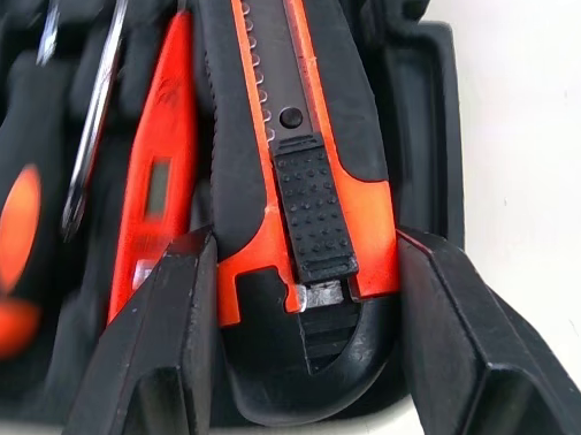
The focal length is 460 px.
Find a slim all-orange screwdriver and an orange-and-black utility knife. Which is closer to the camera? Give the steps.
Slim all-orange screwdriver: pixel (154, 181), depth ≈ 12.1 cm
Orange-and-black utility knife: pixel (293, 181), depth ≈ 8.7 cm
Compare the depths: 8.7 < 12.1
Answer: orange-and-black utility knife
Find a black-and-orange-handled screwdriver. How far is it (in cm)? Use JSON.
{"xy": [7, 215], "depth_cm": 11.6}
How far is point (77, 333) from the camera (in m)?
0.108
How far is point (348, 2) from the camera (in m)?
0.152
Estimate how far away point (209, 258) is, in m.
0.082
